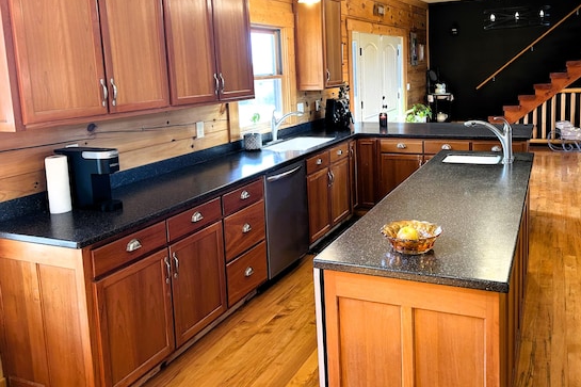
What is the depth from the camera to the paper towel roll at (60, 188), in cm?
238.1
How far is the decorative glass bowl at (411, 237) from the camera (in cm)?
184.8
